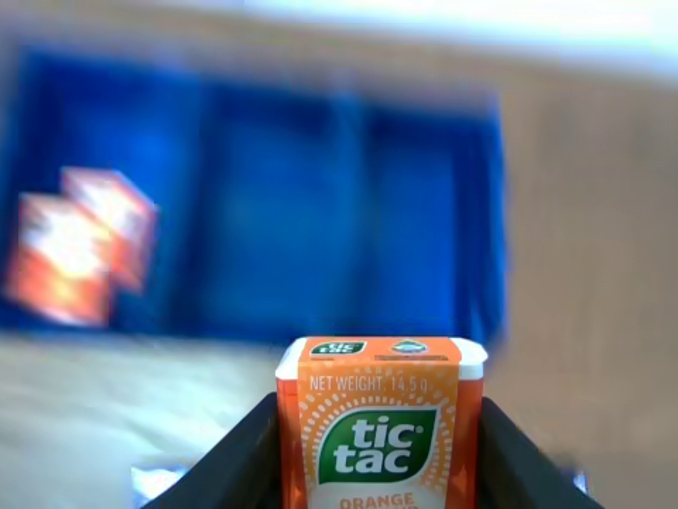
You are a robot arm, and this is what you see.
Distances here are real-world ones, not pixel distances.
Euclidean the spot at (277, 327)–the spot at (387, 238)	11 cm
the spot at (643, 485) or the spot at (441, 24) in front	the spot at (643, 485)
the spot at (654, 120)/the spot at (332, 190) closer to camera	the spot at (332, 190)
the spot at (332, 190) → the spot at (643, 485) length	32 cm
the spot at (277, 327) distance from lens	32 cm
